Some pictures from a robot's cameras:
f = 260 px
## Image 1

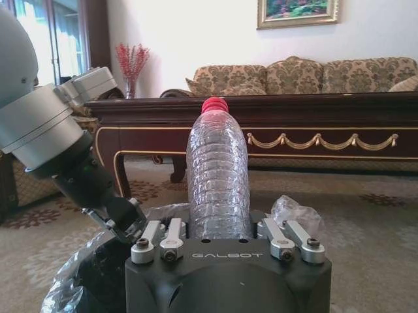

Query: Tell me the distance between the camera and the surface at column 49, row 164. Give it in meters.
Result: That's 0.25 m.
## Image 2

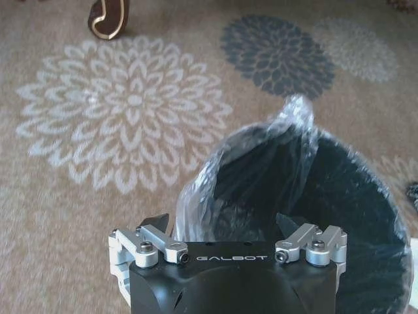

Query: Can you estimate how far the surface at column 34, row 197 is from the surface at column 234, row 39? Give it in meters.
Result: Close to 0.66 m.
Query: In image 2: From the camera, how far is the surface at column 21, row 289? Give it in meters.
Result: The depth is 0.37 m.
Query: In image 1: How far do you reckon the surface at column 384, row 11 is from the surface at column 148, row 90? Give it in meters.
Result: About 2.58 m apart.
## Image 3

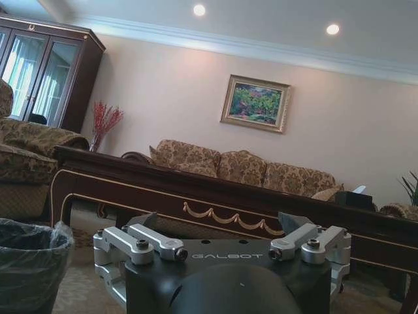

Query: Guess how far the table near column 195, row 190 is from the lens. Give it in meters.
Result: Approximately 1.09 m.
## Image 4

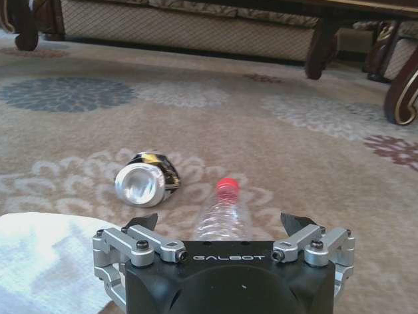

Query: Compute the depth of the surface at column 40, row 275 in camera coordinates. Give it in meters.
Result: That's 0.22 m.
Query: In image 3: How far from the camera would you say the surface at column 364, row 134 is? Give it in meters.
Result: About 3.12 m.
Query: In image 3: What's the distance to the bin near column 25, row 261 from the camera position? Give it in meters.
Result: Around 0.49 m.
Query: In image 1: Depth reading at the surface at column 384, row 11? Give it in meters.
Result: It's 2.44 m away.
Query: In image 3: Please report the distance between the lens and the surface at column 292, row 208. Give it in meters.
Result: Approximately 1.05 m.
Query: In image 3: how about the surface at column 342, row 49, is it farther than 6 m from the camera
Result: No.
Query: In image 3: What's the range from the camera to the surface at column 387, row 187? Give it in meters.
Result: Looks like 3.00 m.
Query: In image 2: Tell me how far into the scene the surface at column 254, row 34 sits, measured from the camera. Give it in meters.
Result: The surface at column 254, row 34 sits about 0.81 m away.
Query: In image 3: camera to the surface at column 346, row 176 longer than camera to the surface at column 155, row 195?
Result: Yes.
